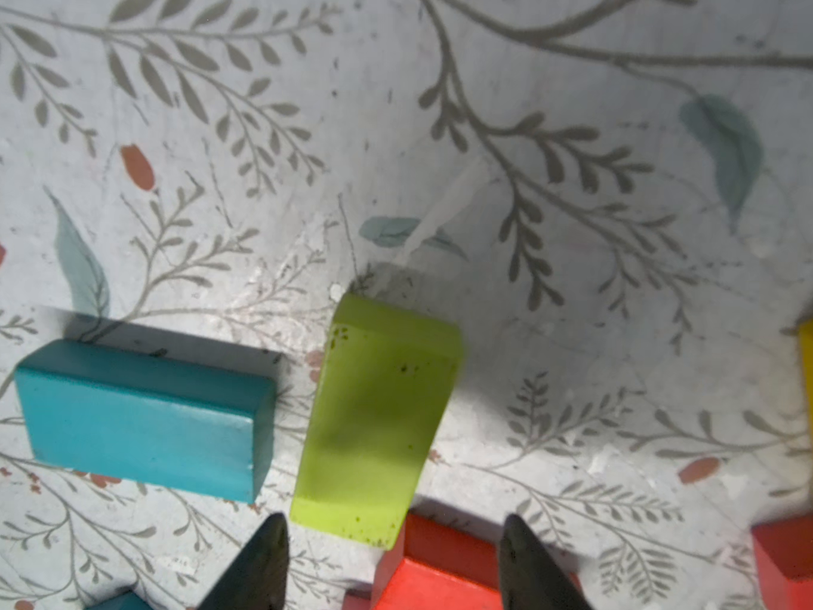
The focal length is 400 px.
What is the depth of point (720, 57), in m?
0.07
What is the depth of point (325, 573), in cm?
13.9
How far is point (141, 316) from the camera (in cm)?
10.5
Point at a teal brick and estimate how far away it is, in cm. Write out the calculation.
Pixel: (126, 415)
Edge pixels: (131, 479), (154, 357)
Span in pixels = √((154 - 131)² + (479 - 357)²) = 124 px
True span ≈ 3.1 cm
Distance = focal length × true span / span in pixels = 400 × 3.1 / 124 = 10.0 cm
